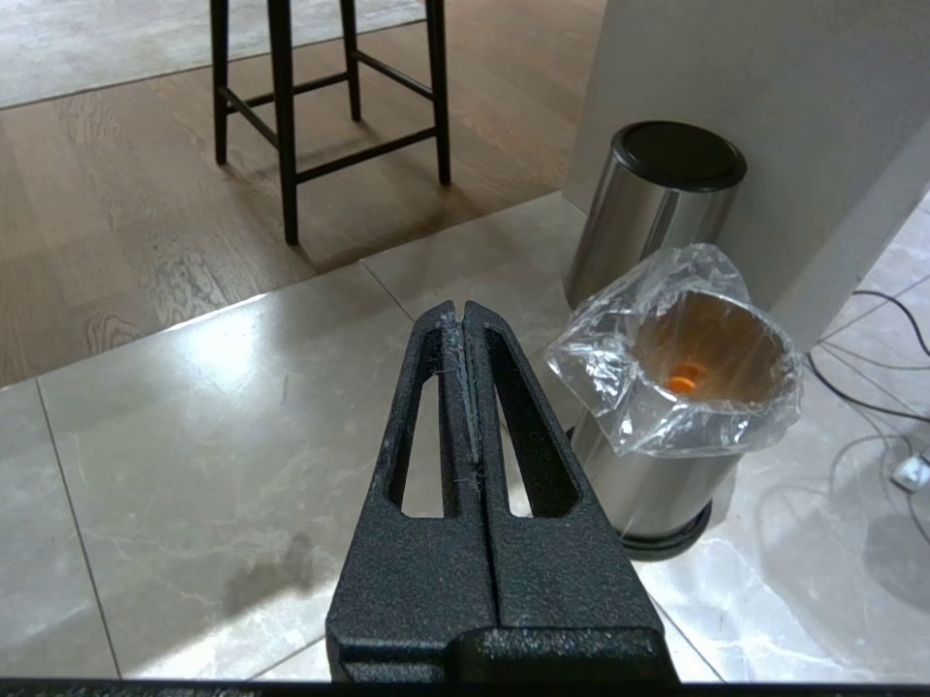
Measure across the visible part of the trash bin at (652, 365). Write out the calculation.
True size ~ 26.5 cm
Edges: (601, 292), (728, 473)
Apparent size = sqrt((728 - 601)**2 + (473 - 292)**2) = 221 px
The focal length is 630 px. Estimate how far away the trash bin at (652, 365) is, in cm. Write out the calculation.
Depth = focal length * true size / apparent size = 630 * 26.5 / 221 = 75.5 cm
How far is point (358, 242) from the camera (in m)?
1.31
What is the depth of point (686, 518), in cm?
81.1
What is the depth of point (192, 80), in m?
1.83
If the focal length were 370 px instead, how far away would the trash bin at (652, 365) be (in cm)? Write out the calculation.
Depth = focal length * true size / apparent size = 370 * 26.5 / 221 = 44.4 cm
